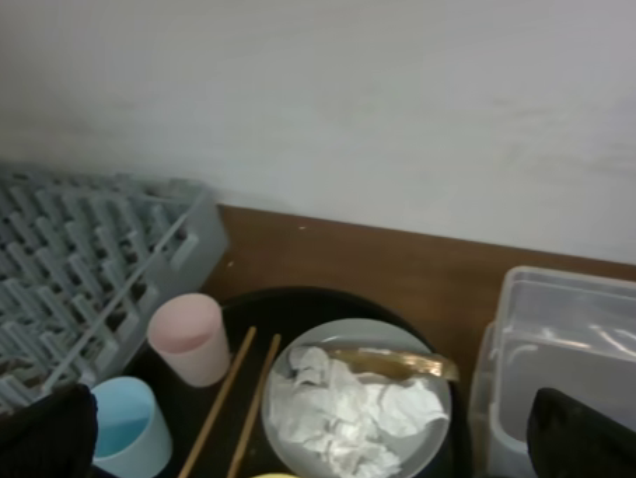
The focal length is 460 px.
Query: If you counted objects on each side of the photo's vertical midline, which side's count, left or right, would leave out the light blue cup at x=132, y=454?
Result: right
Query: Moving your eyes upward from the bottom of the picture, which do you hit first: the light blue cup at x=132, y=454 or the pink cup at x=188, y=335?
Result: the light blue cup
